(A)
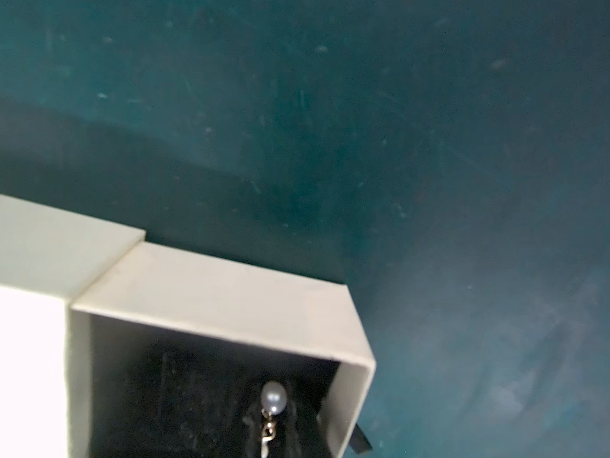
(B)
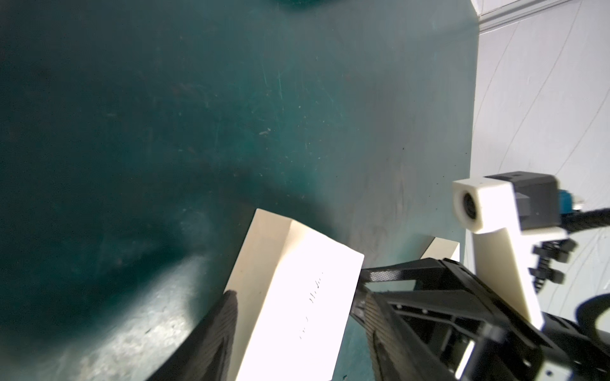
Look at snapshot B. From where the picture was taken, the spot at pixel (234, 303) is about 9.5 cm away.
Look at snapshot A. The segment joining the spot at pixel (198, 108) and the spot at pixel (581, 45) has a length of 9.9 cm.
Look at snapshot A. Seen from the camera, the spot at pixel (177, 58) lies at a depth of 7.6 cm.
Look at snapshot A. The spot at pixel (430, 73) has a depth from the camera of 8.3 cm.
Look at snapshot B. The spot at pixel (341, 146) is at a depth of 18.4 cm.
